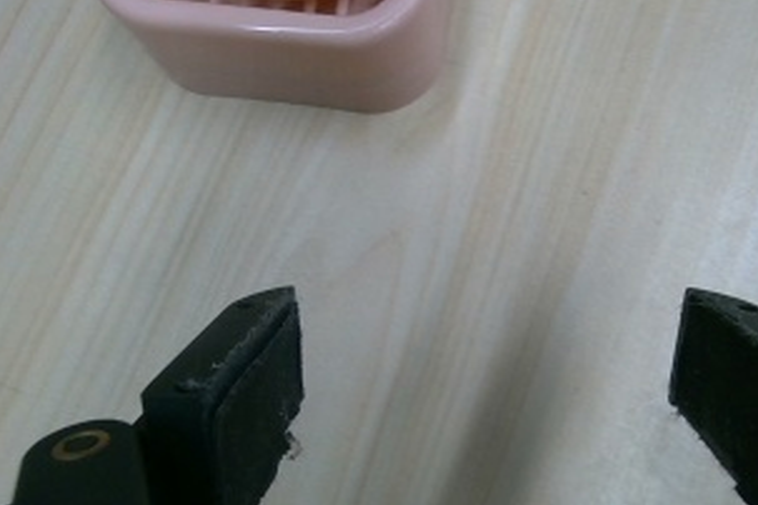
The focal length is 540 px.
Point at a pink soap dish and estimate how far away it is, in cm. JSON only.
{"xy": [338, 51], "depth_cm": 12.7}
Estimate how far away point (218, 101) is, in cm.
15.8
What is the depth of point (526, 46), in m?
0.16
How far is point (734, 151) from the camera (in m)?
0.15
